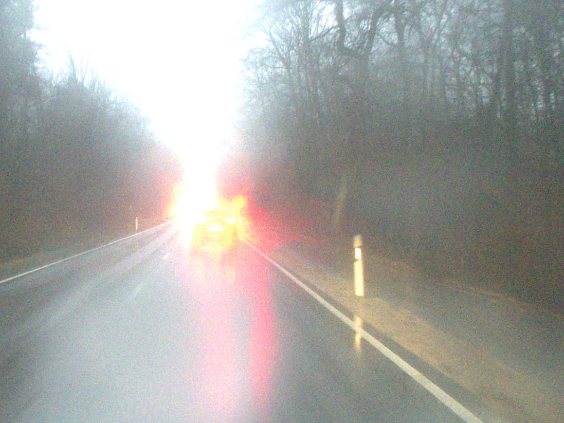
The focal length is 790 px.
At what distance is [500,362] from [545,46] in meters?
14.4

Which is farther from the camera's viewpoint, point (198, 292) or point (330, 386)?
point (198, 292)

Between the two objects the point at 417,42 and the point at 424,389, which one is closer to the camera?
the point at 424,389

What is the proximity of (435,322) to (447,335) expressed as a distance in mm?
982

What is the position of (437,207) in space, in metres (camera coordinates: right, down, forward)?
(5.88, -0.14, 30.18)

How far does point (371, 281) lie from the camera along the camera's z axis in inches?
573

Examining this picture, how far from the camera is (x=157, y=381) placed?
7119mm

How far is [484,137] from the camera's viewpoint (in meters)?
36.8

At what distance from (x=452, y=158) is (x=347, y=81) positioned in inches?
320

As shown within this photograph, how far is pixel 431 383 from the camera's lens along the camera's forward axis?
7.29 m

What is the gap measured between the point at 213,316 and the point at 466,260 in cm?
880

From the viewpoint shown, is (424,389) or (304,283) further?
(304,283)

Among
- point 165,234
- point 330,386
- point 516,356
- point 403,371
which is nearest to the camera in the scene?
point 330,386

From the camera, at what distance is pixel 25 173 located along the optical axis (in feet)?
156

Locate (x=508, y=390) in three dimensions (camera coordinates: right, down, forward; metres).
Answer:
(2.04, 1.54, 7.24)

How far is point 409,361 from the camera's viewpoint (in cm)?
822

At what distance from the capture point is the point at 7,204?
42.7 metres

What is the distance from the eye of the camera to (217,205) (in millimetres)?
27519

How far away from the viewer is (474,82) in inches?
1437

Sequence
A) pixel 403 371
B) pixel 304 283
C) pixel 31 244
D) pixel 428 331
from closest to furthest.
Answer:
1. pixel 403 371
2. pixel 428 331
3. pixel 304 283
4. pixel 31 244

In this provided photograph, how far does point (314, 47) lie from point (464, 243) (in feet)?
55.0

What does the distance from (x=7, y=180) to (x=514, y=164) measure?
86.9ft

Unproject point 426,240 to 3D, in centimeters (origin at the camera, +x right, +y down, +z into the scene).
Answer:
(549, 106, 3031)
